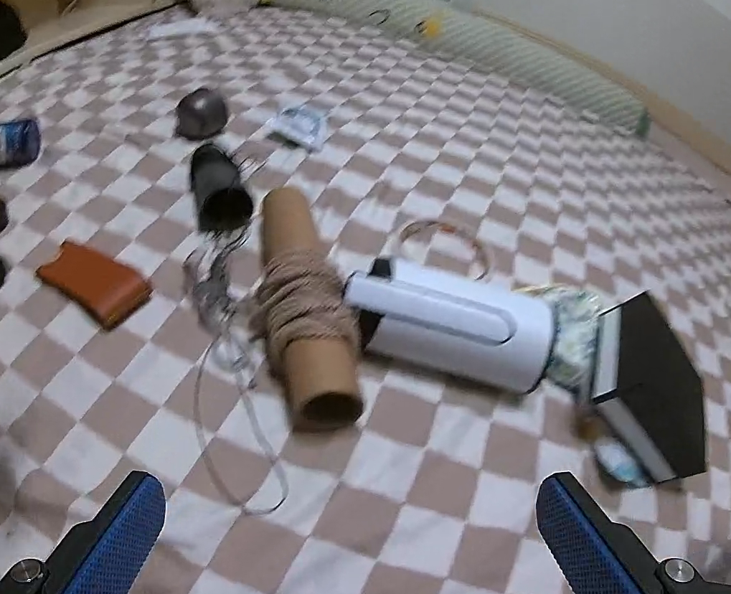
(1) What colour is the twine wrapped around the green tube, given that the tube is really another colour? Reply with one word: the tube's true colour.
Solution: Brown
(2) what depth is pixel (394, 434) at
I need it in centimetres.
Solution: 25.7 cm
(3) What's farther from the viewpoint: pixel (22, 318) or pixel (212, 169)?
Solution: pixel (212, 169)
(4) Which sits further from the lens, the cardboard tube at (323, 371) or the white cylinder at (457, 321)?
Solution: the white cylinder
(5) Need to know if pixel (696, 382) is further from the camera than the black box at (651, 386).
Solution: yes
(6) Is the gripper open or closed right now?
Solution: It is open.
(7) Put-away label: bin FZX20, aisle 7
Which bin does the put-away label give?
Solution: The label gives bin FZX20.
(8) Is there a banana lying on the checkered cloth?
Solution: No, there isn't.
